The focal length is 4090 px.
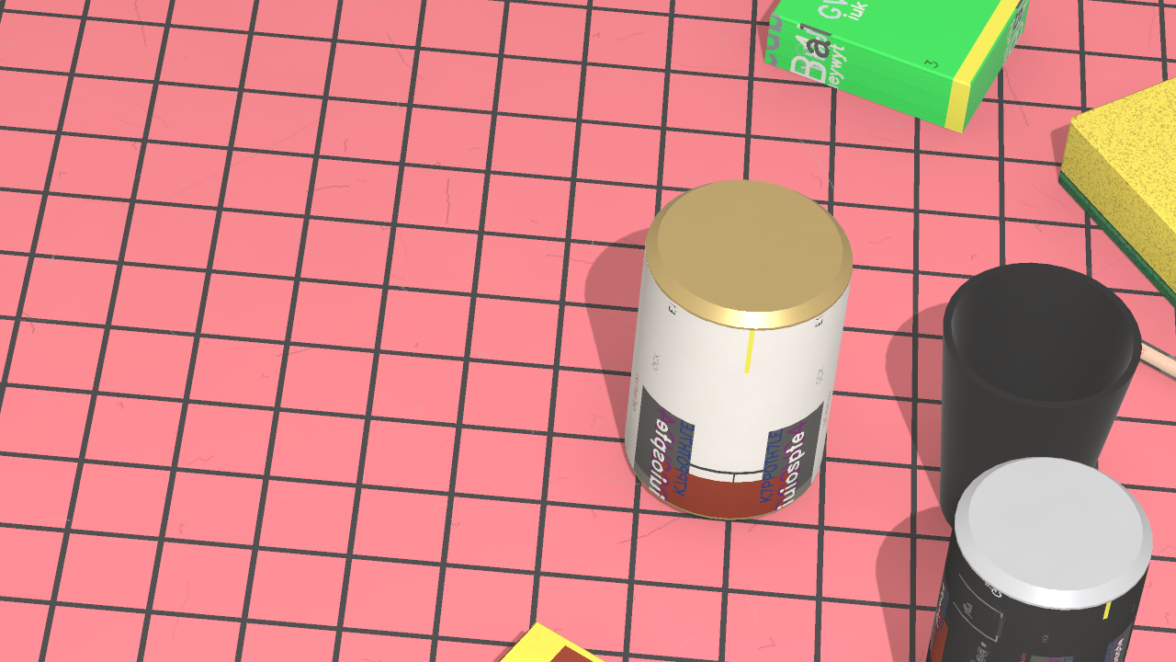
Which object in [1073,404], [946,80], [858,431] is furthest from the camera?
[946,80]

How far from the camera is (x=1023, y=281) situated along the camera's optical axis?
1.48 metres

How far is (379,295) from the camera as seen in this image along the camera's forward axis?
1.57 meters

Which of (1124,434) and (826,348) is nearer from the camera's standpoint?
(826,348)

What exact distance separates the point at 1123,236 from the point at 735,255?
0.23m

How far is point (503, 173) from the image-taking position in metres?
1.62

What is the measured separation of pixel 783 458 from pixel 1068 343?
0.11 m

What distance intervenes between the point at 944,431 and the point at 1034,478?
0.392 ft

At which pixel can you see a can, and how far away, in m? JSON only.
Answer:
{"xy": [736, 348], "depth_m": 1.436}

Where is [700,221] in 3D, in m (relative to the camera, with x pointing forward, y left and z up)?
(1.457, -0.040, 0.039)

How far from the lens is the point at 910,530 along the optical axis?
4.953ft

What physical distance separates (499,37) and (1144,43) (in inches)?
10.59

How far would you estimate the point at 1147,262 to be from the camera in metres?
1.61

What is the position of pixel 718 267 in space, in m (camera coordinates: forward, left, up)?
(1.442, -0.046, 0.022)

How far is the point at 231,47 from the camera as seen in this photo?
166.5cm

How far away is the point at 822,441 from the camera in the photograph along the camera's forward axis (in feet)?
4.94

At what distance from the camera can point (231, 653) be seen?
1.45 meters

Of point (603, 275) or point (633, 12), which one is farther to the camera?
point (633, 12)
